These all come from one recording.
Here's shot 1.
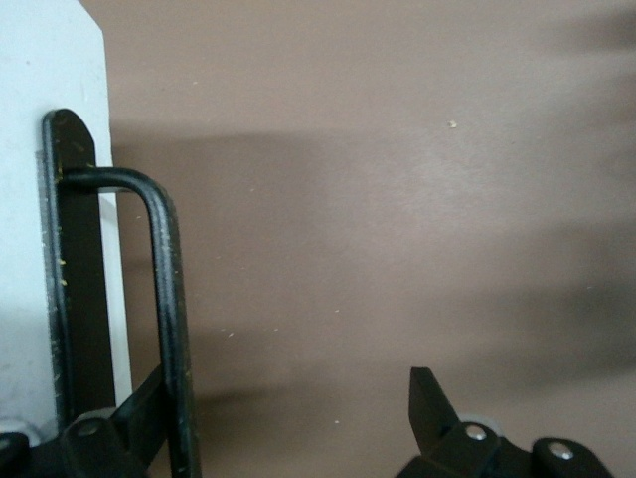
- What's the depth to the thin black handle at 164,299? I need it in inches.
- ~5.1 inches
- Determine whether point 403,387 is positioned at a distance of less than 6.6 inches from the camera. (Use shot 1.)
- no
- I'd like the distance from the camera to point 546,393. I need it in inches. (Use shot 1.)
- ~11.2 inches
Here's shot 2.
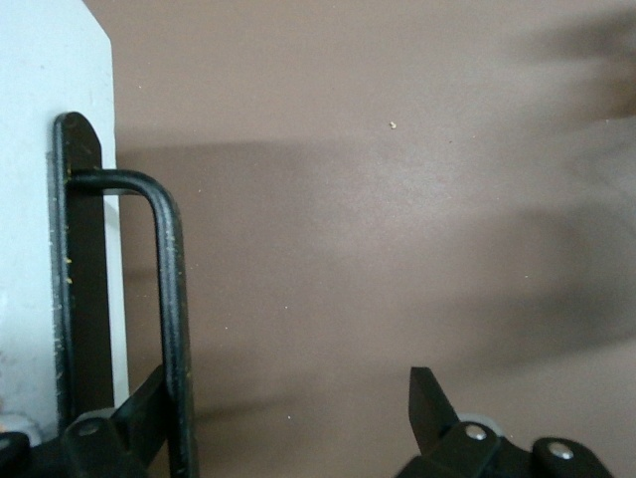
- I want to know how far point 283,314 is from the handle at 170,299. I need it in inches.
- ~6.3 inches
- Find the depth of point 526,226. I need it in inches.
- ~12.2 inches
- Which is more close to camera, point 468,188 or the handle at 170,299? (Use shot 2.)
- the handle at 170,299
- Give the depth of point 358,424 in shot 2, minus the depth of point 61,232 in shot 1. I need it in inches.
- 6.1 inches
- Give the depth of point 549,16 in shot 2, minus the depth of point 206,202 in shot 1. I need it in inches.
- 1.8 inches
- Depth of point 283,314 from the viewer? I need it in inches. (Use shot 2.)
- ~11.2 inches
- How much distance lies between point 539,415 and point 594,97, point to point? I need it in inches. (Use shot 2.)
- ~10.5 inches
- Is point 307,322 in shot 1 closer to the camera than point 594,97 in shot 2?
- yes
